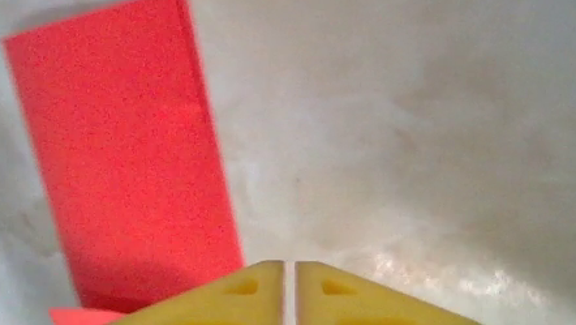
How far left/right must the TCP travel to sit in line with the red paper at column 110, row 84? No need to be exact. Say it as you would aloud. -> Left by six centimetres
Along the approach direction, how far is the red paper at column 110, row 84 past the fingertips? No need to be exact. Say it as you would aloud. -> Eight centimetres
